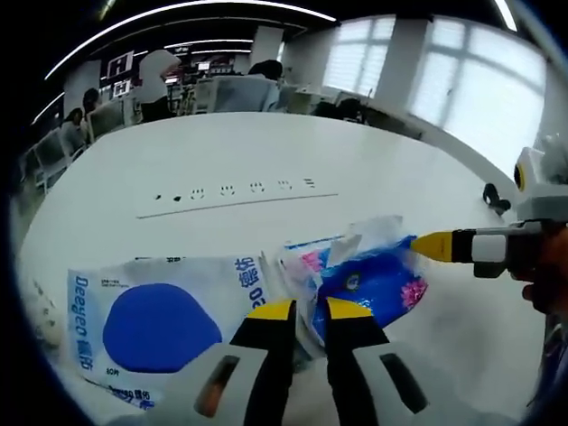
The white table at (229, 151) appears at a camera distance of 361 mm.
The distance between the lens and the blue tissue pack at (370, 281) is 150 mm.
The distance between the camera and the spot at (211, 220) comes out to 209 mm.
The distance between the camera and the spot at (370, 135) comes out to 676 mm.
